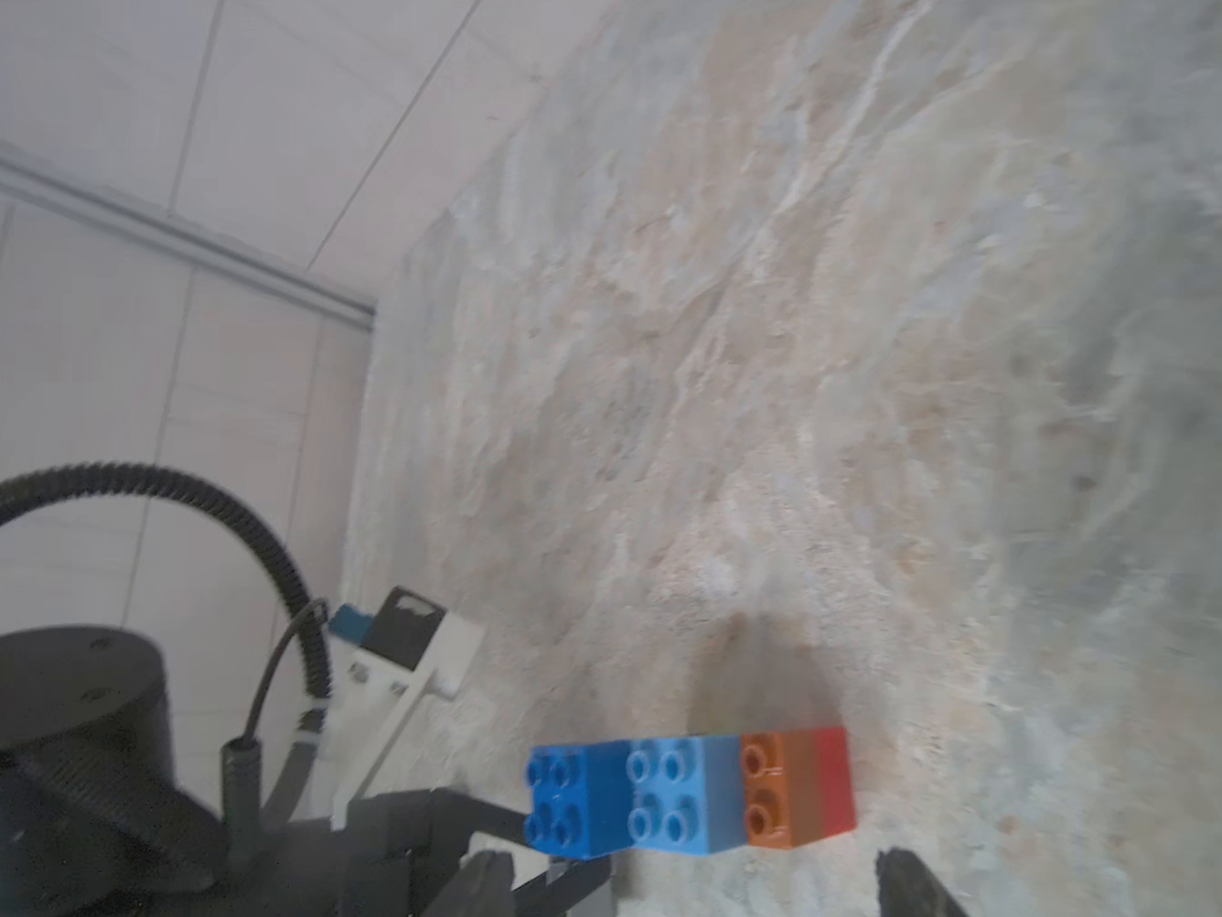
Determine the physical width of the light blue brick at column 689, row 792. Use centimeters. ~3.7 centimeters
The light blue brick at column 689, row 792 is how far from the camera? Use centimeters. ~19.1 centimeters
